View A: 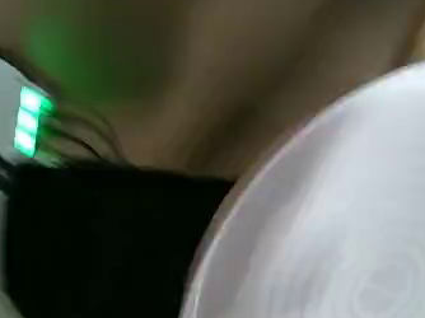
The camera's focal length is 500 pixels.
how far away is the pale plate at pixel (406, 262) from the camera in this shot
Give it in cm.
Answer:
roughly 17.2 cm
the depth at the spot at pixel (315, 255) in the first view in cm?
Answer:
roughly 16.3 cm
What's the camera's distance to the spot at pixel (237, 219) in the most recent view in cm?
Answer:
roughly 13.9 cm
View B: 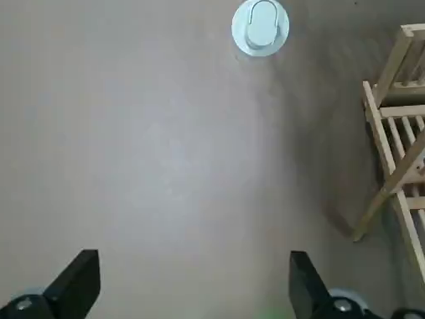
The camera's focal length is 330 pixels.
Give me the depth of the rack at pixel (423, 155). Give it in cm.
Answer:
roughly 37.9 cm
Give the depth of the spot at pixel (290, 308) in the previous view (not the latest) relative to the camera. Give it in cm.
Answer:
roughly 16.5 cm
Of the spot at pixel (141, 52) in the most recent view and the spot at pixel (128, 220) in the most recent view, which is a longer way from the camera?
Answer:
the spot at pixel (128, 220) in the most recent view
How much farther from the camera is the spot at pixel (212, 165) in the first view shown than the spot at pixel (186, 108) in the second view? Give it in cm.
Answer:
22.0 cm
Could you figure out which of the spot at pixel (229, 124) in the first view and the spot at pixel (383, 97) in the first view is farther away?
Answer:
the spot at pixel (229, 124) in the first view
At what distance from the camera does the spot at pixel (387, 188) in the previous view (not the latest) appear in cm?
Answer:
roughly 16.1 cm
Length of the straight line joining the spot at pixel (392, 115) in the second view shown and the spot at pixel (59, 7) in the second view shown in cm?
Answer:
roughly 59.2 cm
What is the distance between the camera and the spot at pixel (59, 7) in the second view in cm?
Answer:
roughly 54.6 cm
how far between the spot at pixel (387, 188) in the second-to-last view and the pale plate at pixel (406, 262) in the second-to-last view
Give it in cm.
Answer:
roughly 3.1 cm
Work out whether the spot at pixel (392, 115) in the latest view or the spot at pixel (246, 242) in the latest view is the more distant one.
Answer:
the spot at pixel (246, 242) in the latest view
